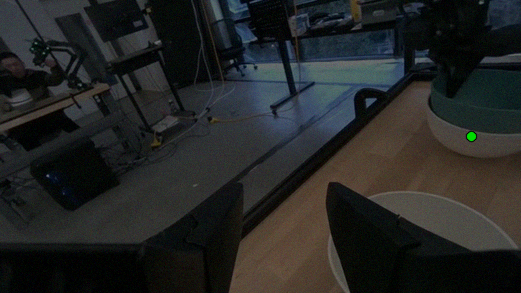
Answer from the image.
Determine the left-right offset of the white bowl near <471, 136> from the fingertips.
0.279 m to the right.
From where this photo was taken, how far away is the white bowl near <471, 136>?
Approximately 0.363 m.
